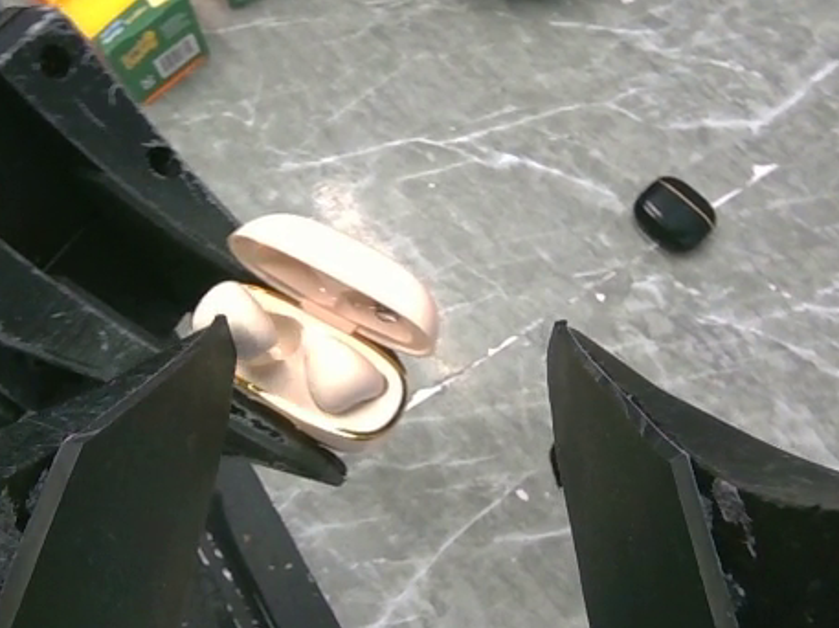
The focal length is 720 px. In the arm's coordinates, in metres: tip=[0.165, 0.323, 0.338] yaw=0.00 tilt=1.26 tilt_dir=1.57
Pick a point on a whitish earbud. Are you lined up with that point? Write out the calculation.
Whitish earbud: at (344, 381)
Spot straight below the gripper: (390, 363)
Offset right in the picture ≈ -0.009 m
Offset up in the picture ≈ -0.005 m
Picture right, in the arm's axes = (cos(yaw), sin(yaw)) = (cos(0.00), sin(0.00)) = (1.000, 0.000)
Picture up, in the arm's axes = (-sin(yaw), cos(yaw)) = (0.000, 1.000)
Move = offset right · picture right + offset up · picture up = -0.009 · (1.000, 0.000) + (-0.005) · (0.000, 1.000) = (-0.009, -0.005) m
New position = tip + move = (0.165, 0.323) + (-0.009, -0.005) = (0.156, 0.318) m
Length of the move = √((-0.009)² + (-0.005)²) = 0.010 m
Lined up (within 0.02 m)? 0.010 < 0.02, so yes
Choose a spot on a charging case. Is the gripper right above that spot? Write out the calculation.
Charging case: at (331, 285)
Spot straight below the gripper: (390, 363)
Offset right in the picture ≈ -0.013 m
Offset up in the picture ≈ 0.017 m
Picture right, in the arm's axes = (cos(yaw), sin(yaw)) = (cos(0.00), sin(0.00)) = (1.000, 0.000)
Picture up, in the arm's axes = (-sin(yaw), cos(yaw)) = (0.000, 1.000)
Move = offset right · picture right + offset up · picture up = -0.013 · (1.000, 0.000) + 0.017 · (0.000, 1.000) = (-0.013, 0.017) m
New position = tip + move = (0.165, 0.323) + (-0.013, 0.017) = (0.152, 0.340) m
Length of the move = √((-0.013)² + 0.017²) = 0.021 m
Lined up (within 0.02 m)? 0.021 ≥ 0.02, so no
